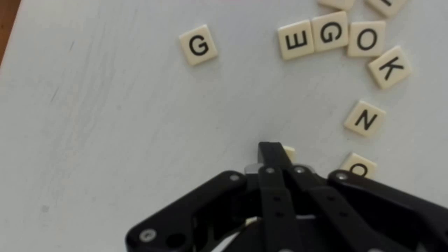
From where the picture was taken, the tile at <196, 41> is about 6.0in away.
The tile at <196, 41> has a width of 0.7in.
